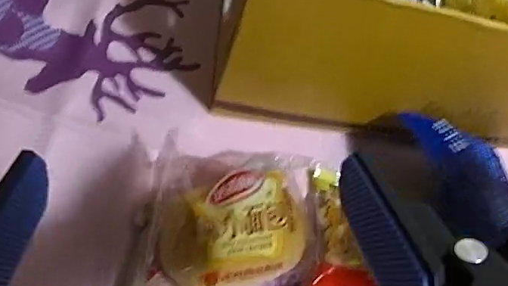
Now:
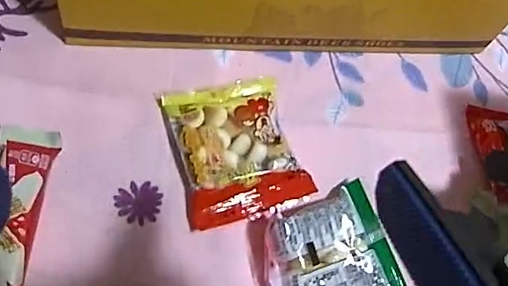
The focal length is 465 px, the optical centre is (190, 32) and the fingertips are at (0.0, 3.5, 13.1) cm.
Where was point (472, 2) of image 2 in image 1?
out of view
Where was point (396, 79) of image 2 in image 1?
out of view
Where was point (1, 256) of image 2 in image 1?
out of view
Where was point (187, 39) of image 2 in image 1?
[336, 122]
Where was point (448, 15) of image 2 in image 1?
out of view
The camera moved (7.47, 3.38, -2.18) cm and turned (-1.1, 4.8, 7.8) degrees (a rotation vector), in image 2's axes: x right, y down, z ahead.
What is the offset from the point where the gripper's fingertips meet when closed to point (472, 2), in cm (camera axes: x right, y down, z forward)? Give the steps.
Match in image 1: out of view, so can't triangulate
Depth ≈ 26.8 cm
Right of the camera ≈ 18.8 cm
Down from the camera ≈ -2.0 cm
From the fingertips = (right, down, depth) − fingertips = (18.8, -2.0, 26.8) − (0.0, 3.5, 13.1) = (18.8, -5.5, 13.7) cm
Would closing now pinch that exact spot? no
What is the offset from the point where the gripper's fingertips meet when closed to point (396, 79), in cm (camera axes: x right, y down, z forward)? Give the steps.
Match in image 1: out of view, so can't triangulate
Depth ≈ 30.4 cm
Right of the camera ≈ 14.5 cm
Down from the camera ≈ 3.3 cm
From the fingertips = (right, down, depth) − fingertips = (14.5, 3.3, 30.4) − (0.0, 3.5, 13.1) = (14.5, -0.2, 17.3) cm
Would closing now pinch that exact spot? no
